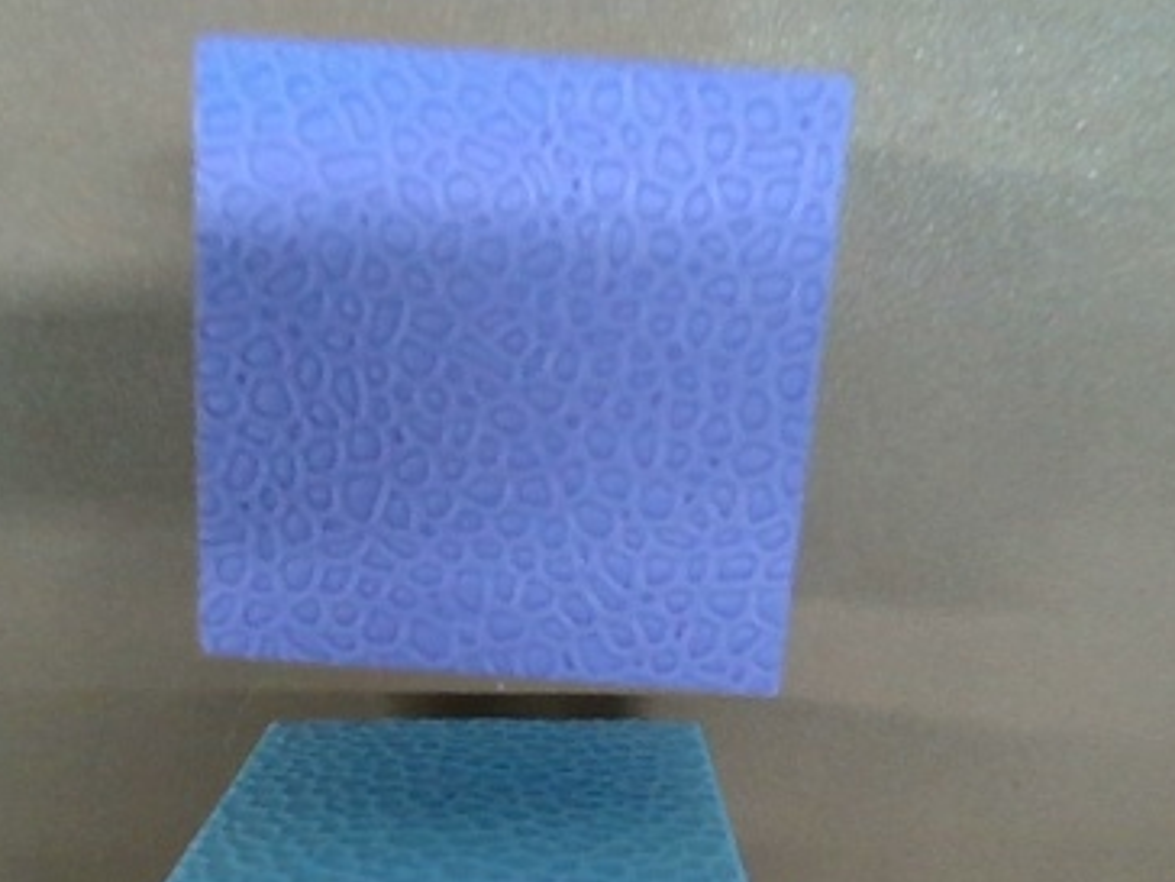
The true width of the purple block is 57 millimeters.
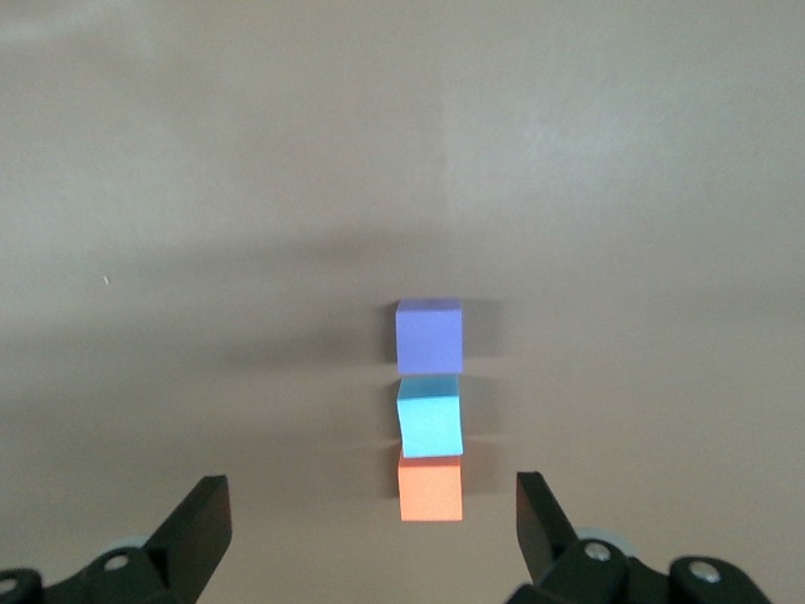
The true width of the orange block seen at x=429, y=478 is 61 millimeters.
